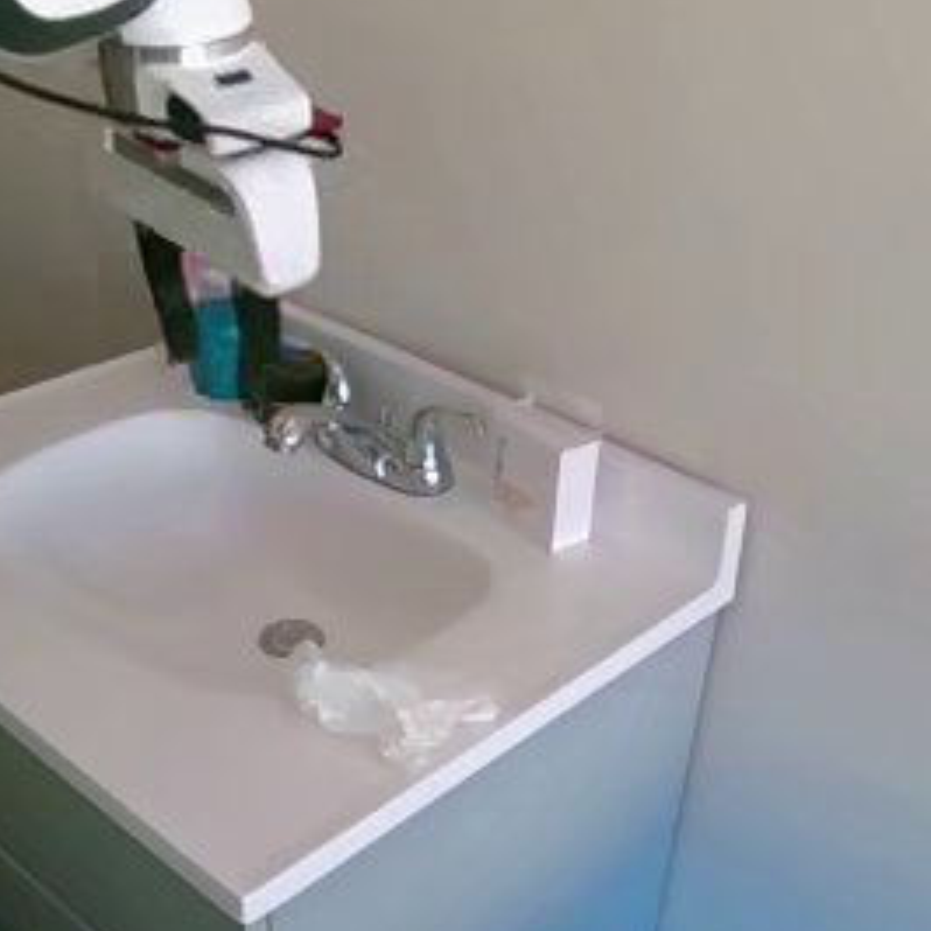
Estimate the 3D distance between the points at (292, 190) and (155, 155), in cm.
11.3
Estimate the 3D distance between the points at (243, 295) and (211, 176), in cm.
7.0
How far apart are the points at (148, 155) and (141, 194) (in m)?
0.028
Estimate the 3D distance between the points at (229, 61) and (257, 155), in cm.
5.7
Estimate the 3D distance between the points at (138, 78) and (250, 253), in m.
0.109
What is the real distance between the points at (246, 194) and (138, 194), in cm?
13.9
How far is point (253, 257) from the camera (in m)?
0.776
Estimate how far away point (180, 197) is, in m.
0.815
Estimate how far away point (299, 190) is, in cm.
76.6
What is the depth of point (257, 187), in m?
0.749
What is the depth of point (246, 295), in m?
0.820
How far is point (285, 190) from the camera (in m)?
0.760
